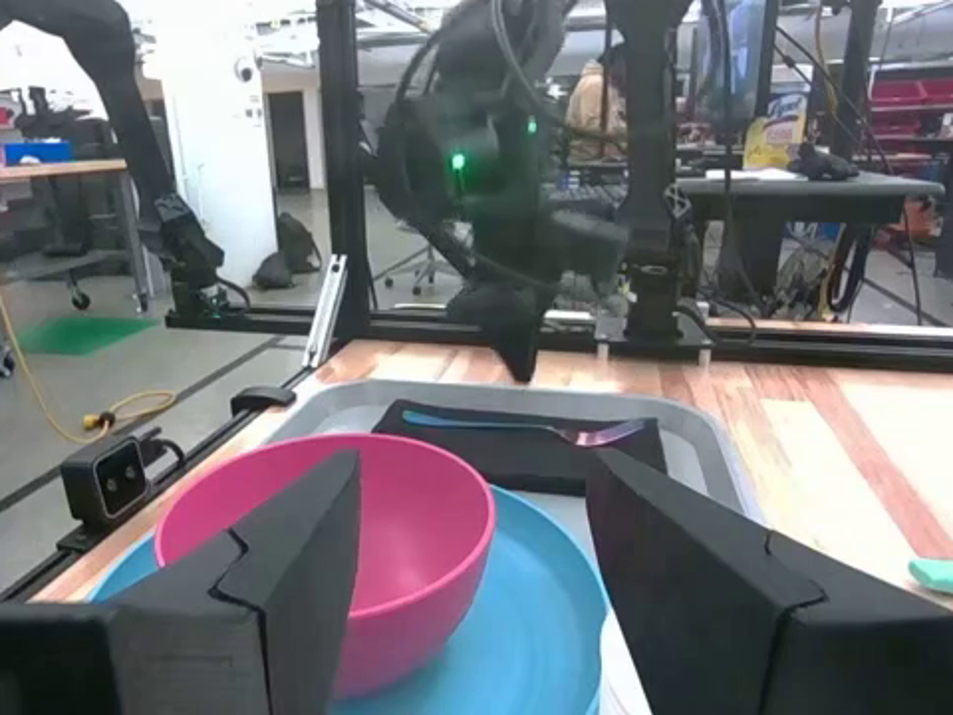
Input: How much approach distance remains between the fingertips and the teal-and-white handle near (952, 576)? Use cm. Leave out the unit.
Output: 19.4
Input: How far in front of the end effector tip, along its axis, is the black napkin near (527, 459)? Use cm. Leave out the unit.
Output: 34.3
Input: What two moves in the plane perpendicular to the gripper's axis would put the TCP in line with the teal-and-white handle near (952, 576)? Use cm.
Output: 28.8 to the right / 18.0 down
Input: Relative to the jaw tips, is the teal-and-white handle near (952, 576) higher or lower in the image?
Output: lower
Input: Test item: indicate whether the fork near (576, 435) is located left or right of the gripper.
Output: right
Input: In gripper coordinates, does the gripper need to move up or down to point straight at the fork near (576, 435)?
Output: down
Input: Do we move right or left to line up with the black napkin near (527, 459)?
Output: right
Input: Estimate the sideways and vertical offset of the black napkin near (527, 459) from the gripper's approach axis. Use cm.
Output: 7.7 to the right / 19.0 down
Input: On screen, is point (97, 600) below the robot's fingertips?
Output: yes
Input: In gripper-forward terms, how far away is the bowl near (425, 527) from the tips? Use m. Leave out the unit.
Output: 0.200
